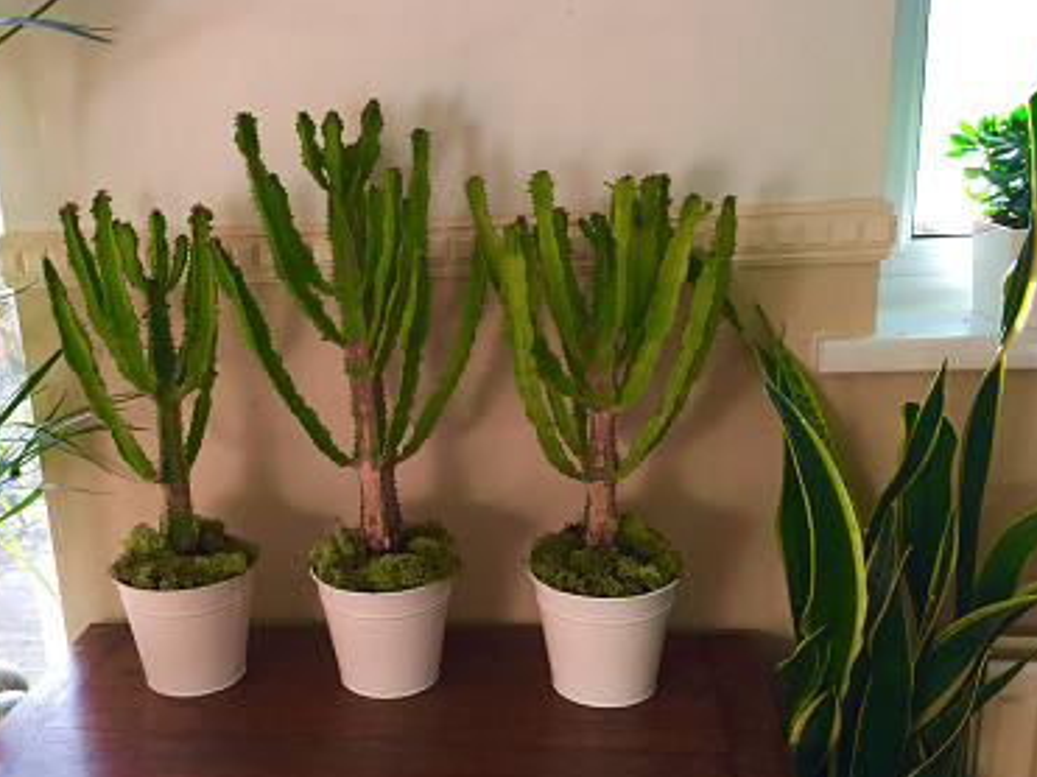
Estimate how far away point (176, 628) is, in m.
1.292
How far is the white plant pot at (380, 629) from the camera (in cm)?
126.1
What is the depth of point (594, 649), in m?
1.222
